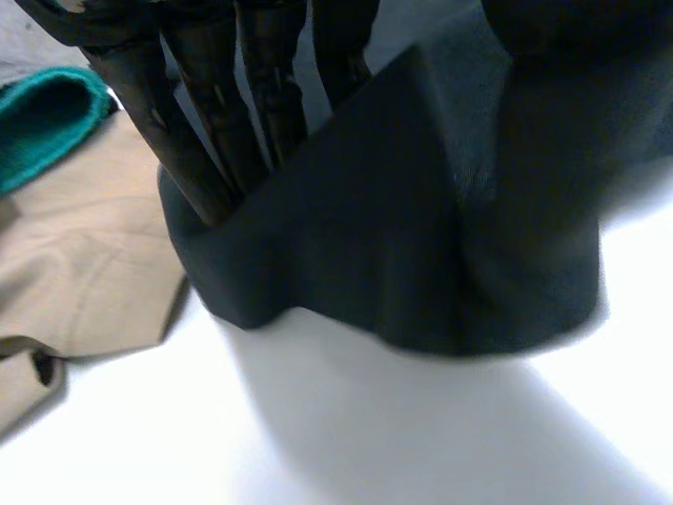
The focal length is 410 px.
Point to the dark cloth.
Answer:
(421, 233)

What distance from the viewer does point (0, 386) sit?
0.508 ft

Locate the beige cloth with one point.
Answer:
[85, 264]
